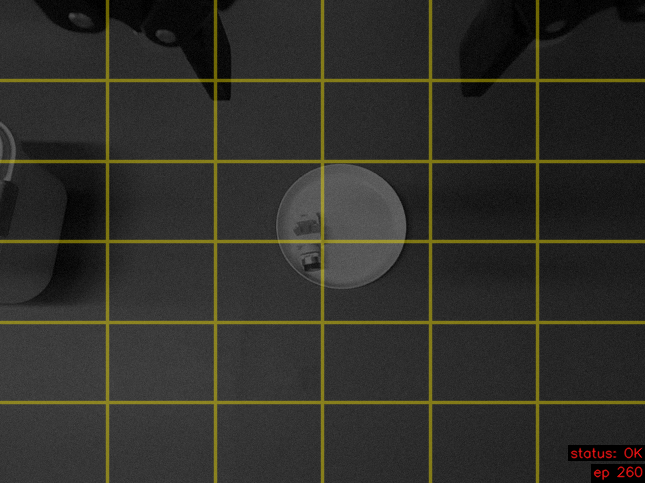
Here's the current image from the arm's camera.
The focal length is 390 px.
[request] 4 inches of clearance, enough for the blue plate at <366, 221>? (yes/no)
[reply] no
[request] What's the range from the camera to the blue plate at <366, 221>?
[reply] 22.3 inches from the camera.
